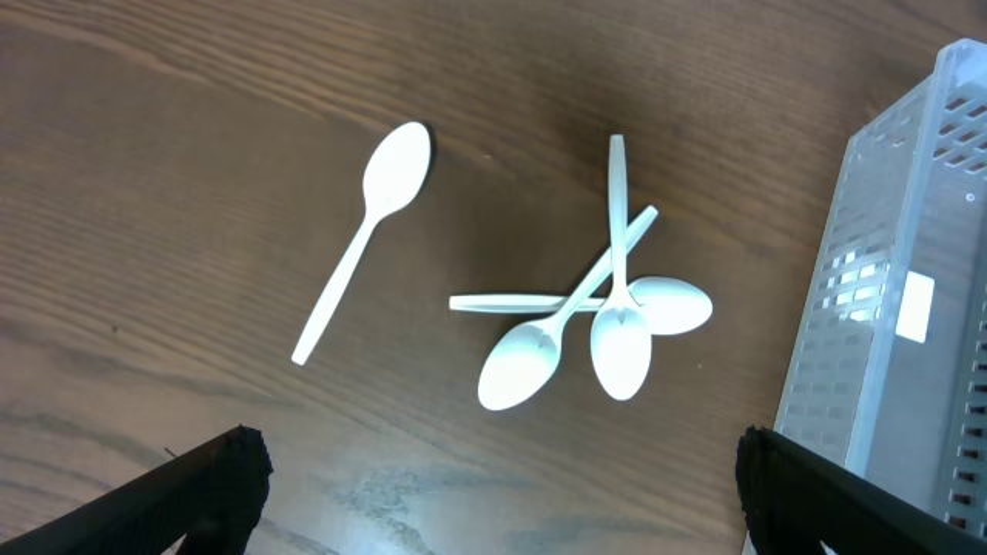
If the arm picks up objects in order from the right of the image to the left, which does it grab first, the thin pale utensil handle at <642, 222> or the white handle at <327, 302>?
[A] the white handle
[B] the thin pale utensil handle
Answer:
B
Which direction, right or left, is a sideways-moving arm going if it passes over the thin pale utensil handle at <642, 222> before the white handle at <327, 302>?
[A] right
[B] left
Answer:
B
